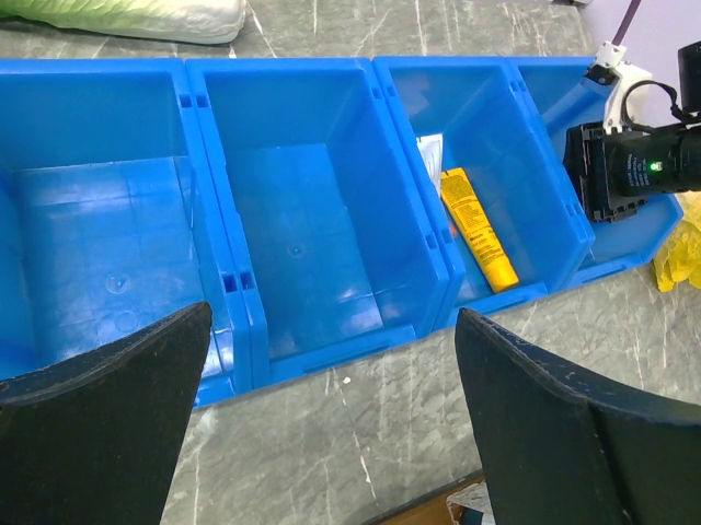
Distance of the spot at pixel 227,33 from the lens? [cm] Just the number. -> 42.9
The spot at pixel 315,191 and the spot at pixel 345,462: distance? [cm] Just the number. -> 25.4
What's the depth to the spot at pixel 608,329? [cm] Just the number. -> 51.2
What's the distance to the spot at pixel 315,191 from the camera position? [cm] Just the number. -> 43.4
